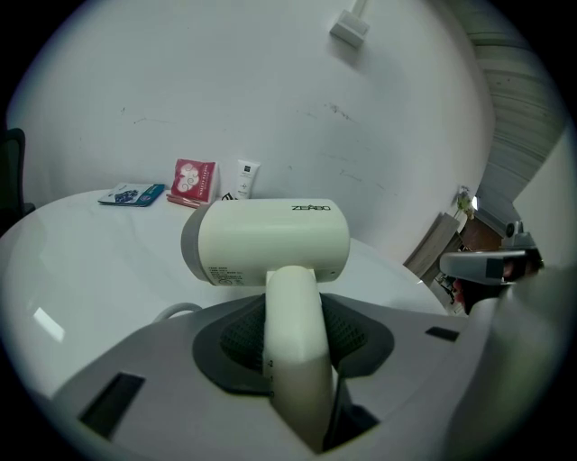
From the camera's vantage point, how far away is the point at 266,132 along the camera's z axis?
0.280 meters

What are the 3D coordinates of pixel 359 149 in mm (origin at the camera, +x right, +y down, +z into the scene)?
(206, -234, 338)

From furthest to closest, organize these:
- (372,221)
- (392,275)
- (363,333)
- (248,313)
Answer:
(372,221)
(392,275)
(248,313)
(363,333)

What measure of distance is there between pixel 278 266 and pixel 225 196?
10.87 inches

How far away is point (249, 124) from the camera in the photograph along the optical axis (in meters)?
0.262

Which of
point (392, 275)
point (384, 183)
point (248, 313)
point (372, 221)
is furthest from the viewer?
point (372, 221)

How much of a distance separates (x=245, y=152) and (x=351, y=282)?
36.8 centimetres

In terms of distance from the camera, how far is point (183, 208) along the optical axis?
25.4 centimetres

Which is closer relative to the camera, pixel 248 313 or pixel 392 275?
pixel 248 313

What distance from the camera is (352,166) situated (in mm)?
364

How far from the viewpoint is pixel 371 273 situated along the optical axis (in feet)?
0.907

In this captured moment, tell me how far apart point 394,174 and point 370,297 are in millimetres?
447

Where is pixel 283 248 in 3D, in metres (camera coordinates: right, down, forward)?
(-0.004, 0.014, 0.092)

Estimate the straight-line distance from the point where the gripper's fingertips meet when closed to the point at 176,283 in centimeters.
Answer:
14.7

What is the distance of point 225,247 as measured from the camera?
0.290 feet

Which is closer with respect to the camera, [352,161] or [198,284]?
[198,284]

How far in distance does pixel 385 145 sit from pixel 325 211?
44.8 centimetres

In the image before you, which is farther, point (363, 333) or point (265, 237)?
point (265, 237)

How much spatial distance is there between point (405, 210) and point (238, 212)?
0.718 m

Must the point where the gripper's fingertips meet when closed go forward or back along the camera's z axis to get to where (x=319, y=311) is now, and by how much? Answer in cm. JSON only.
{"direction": "back", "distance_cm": 3.2}

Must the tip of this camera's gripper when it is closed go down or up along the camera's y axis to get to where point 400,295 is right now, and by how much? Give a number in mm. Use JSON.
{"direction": "down", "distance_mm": 96}

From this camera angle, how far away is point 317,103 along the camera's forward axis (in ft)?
0.849

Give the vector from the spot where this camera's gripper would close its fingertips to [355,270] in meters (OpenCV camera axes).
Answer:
(0.136, 0.037, 0.159)

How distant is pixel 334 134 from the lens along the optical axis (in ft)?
1.008

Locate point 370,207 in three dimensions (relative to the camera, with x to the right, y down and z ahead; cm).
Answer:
(30.9, -8.0, 46.2)

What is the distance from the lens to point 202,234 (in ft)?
0.294

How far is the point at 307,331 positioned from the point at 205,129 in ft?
1.307
